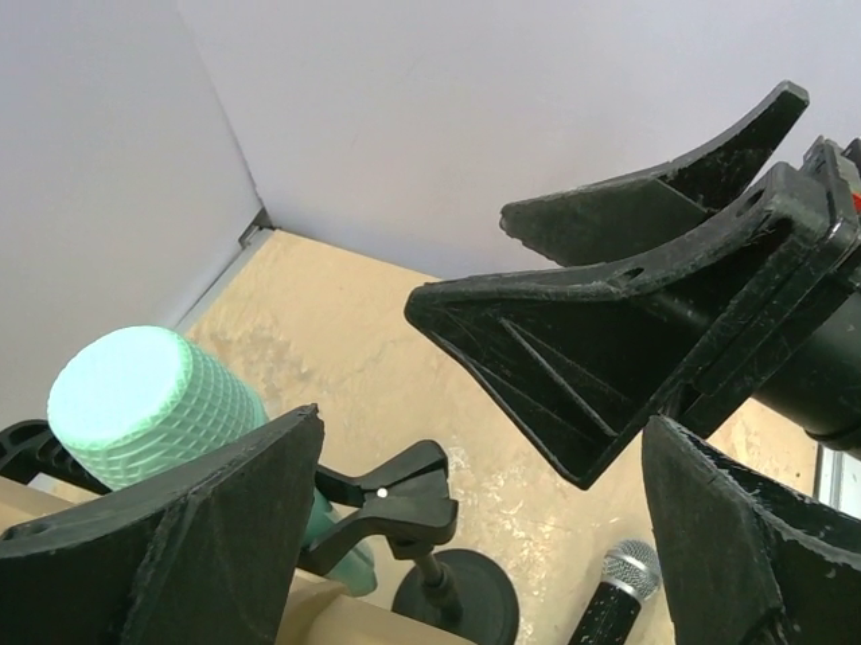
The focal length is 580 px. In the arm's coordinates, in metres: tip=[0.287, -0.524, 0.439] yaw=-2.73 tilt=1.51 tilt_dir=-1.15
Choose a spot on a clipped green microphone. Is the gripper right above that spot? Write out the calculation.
Clipped green microphone: at (135, 403)
Going straight down, the gripper lands: below the picture
Error right in the picture ≈ -0.083 m
Error up in the picture ≈ -0.001 m
Picture right, in the arm's axes = (cos(yaw), sin(yaw)) = (cos(-2.73), sin(-2.73)) = (-0.916, -0.400)
Picture up, in the arm's axes = (-sin(yaw), cos(yaw)) = (0.400, -0.916)
Move = error right × picture right + error up × picture up = -0.083 × (-0.916, -0.400) + (-0.001) × (0.400, -0.916) = (0.076, 0.034) m
Target = tip + move = (0.287, -0.524) + (0.076, 0.034) = (0.363, -0.490) m
Distance to move = √(0.076² + 0.034²) = 0.083 m
Lined up (within 0.02 m)? 0.083 ≥ 0.02, so no
